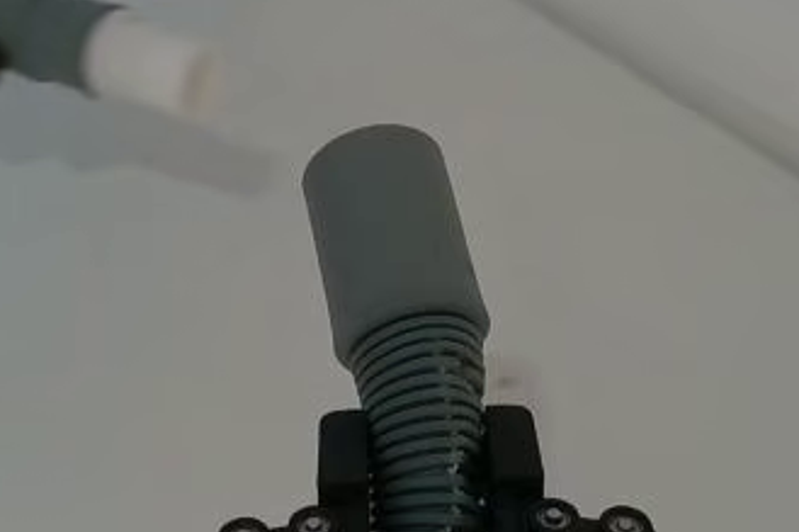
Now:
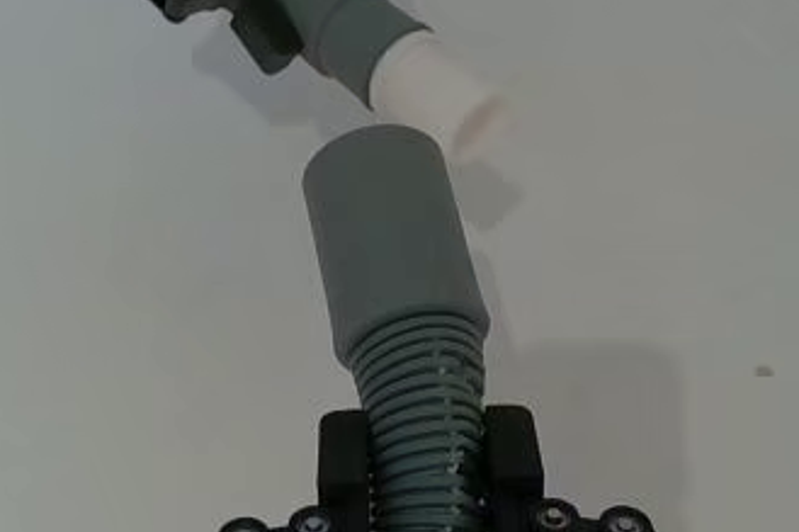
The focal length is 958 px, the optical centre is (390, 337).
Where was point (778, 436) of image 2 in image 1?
hidden
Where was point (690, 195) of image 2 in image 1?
hidden
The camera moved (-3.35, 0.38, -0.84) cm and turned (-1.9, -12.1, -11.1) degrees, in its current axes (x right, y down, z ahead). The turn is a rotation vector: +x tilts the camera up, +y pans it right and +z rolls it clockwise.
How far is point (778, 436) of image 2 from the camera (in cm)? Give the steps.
In image 1: hidden, so can't triangulate
Estimated depth: about 25.4 cm
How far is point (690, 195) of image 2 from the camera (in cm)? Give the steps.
In image 1: hidden, so can't triangulate
Estimated depth: about 30.1 cm
